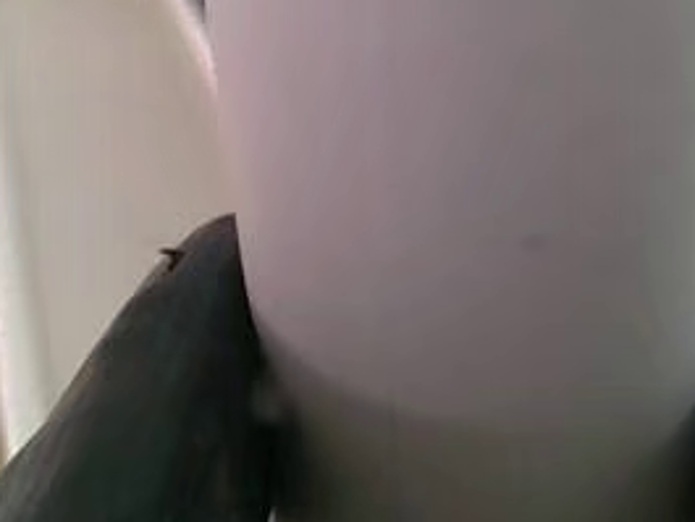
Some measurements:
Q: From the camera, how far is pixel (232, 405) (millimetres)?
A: Approximately 70 millimeters.
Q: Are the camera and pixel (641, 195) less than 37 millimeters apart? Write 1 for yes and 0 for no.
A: 0
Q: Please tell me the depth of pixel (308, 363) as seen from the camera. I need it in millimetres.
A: Approximately 72 millimeters.
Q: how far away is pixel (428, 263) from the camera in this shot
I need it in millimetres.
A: Approximately 64 millimeters.
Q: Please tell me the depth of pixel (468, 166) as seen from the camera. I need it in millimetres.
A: Approximately 60 millimeters.
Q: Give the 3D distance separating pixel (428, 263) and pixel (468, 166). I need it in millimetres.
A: Approximately 7 millimeters.
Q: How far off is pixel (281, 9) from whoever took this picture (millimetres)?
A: Approximately 60 millimeters.
